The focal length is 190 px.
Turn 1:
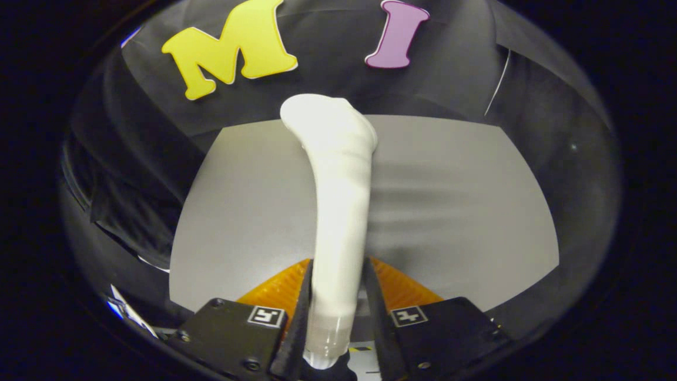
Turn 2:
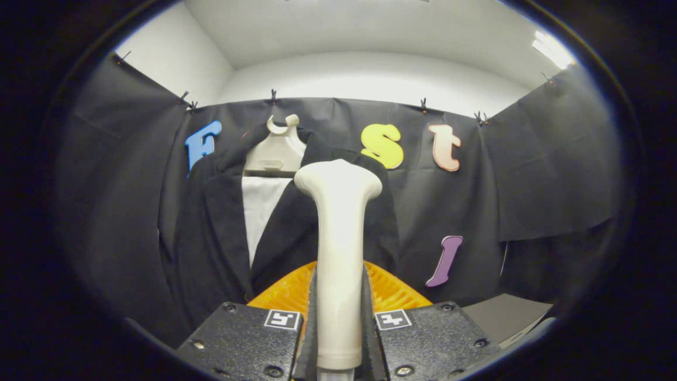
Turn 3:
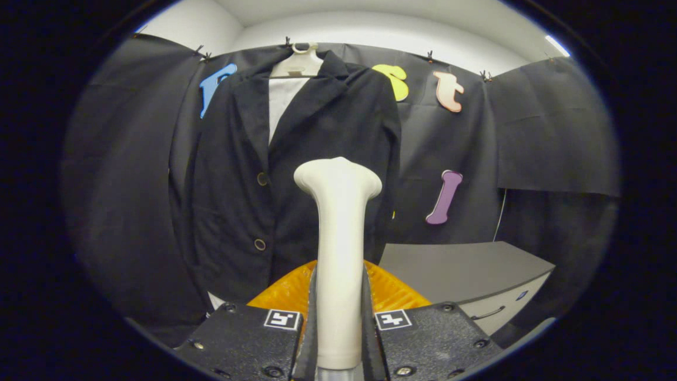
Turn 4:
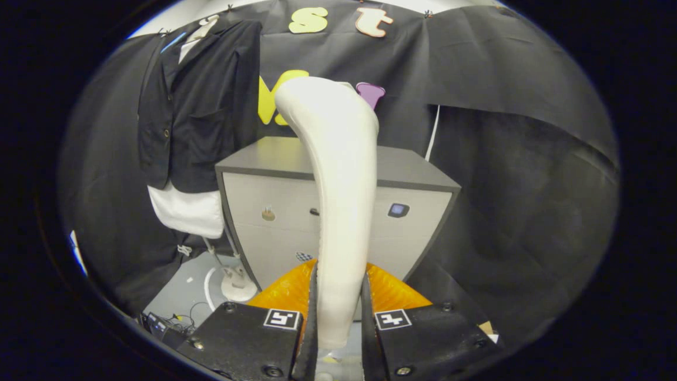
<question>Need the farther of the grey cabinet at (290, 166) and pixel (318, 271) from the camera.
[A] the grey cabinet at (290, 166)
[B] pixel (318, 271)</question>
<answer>[A]</answer>
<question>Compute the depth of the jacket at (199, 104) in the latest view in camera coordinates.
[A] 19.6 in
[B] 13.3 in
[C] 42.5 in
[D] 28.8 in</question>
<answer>[B]</answer>
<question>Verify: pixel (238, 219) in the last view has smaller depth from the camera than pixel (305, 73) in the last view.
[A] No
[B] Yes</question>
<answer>[B]</answer>
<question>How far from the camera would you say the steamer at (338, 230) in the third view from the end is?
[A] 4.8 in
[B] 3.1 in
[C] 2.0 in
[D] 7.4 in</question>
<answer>[A]</answer>
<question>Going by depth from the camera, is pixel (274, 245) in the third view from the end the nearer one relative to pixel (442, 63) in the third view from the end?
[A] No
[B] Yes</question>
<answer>[B]</answer>
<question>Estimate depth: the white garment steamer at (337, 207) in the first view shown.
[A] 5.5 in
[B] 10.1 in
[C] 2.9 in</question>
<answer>[A]</answer>
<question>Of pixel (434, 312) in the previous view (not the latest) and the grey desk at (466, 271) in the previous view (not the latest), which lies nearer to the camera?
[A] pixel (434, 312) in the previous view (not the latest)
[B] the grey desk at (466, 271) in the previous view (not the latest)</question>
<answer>[A]</answer>
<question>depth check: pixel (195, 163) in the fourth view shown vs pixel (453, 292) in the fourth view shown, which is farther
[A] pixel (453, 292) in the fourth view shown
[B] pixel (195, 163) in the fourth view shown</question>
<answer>[A]</answer>
